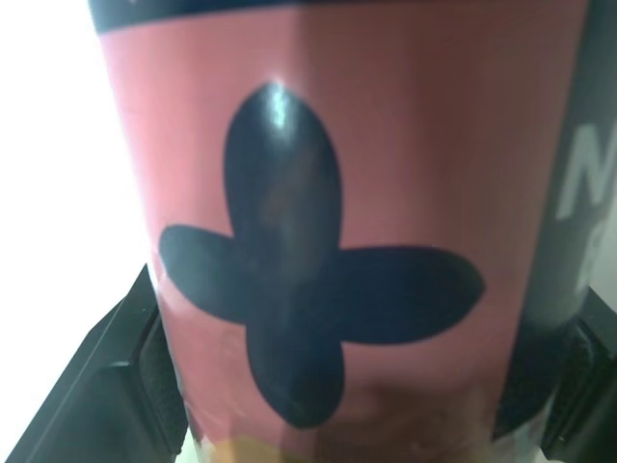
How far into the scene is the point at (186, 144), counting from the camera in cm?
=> ~4.8 cm
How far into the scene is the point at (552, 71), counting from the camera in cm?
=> ~4.0 cm
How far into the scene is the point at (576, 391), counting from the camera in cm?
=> ~6.0 cm
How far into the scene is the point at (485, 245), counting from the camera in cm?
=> ~4.7 cm
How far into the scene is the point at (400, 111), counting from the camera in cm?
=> ~4.0 cm
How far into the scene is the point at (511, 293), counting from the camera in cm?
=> ~5.1 cm
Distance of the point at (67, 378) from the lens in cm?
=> ~5.6 cm
